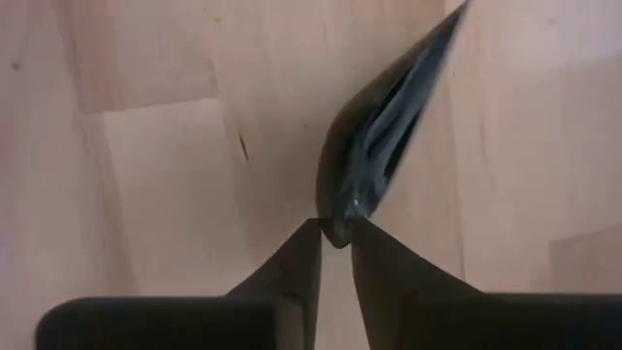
[request] Does reaching the glossy black teardrop mini plate seen at [383, 126] mean moving the hand left or right?
[reply] Right
[request] Am I supposed to move up or down in my camera frame to point at the glossy black teardrop mini plate seen at [383, 126]?
[reply] Up
[request] Give me the depth of the glossy black teardrop mini plate seen at [383, 126].
[reply] Approx. 0.11 m
